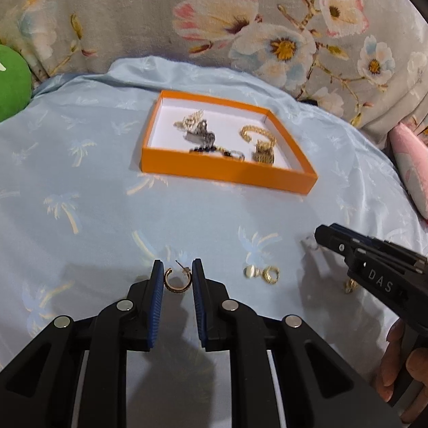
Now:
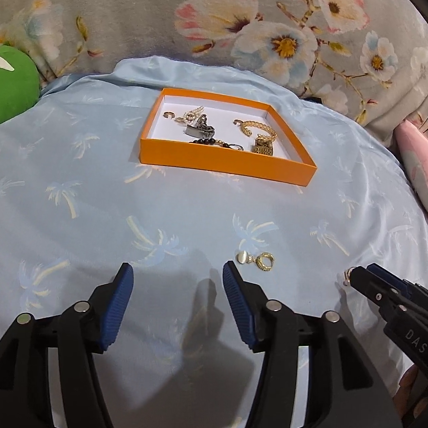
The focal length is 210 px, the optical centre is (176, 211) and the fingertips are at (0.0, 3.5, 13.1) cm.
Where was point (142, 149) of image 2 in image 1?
[143, 158]
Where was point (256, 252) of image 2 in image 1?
[263, 266]
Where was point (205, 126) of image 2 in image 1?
[206, 132]
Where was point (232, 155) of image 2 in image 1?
[234, 164]
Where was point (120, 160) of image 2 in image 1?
[120, 168]
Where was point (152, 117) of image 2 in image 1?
[152, 122]
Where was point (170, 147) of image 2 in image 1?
[172, 156]
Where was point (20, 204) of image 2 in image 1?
[17, 217]
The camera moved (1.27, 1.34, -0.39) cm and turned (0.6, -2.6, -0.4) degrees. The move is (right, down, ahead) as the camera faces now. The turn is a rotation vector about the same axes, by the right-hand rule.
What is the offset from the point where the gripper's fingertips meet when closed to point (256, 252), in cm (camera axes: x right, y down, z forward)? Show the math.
Match in image 1: (263, 266)
Lens distortion: too large to triangulate
Estimated depth ~ 15.7 cm
Right of the camera ~ 6.4 cm
Down from the camera ~ 3.3 cm
Offset = (right, down, depth) - fingertips = (6.4, 3.3, 15.7) - (0.0, 3.5, 13.1) = (6.4, -0.2, 2.6) cm
Between the fingers? no
